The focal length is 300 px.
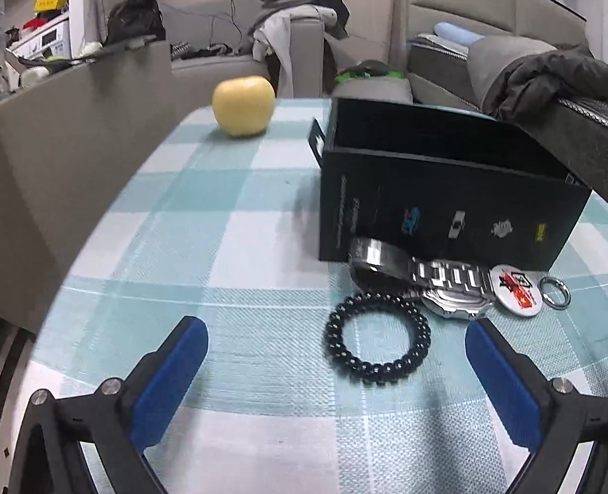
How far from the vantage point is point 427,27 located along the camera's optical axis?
139.0cm

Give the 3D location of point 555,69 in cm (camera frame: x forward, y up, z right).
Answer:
(46.1, 44.8, 61.8)

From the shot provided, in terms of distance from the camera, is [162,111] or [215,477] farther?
[162,111]

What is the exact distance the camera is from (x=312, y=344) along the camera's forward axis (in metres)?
0.14

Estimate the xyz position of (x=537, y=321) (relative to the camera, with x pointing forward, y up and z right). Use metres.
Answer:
(0.139, -0.047, 0.139)

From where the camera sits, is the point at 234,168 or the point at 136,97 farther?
the point at 136,97

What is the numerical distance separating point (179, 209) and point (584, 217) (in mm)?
404

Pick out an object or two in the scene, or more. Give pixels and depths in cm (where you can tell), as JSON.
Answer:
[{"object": "yellow apple", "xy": [243, 105], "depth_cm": 30.4}, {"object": "round badge", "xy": [514, 288], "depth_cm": 15.1}, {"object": "black open-top box", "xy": [439, 192], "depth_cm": 14.2}, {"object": "dark jacket", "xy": [606, 97]}, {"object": "black bead bracelet", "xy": [379, 337]}, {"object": "steel watch", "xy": [439, 288], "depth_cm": 14.8}]

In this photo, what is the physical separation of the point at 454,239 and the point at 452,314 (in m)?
0.05

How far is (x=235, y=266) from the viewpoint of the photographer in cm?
18.2

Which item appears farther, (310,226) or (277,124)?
(277,124)

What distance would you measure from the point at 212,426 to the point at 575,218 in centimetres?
23.8

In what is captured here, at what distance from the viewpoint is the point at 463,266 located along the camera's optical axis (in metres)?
0.16

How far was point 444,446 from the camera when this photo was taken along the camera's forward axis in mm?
97

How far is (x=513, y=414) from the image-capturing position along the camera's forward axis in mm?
61

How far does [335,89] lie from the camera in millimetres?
1462

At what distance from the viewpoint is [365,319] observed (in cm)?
15.1

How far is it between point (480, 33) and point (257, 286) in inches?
86.45
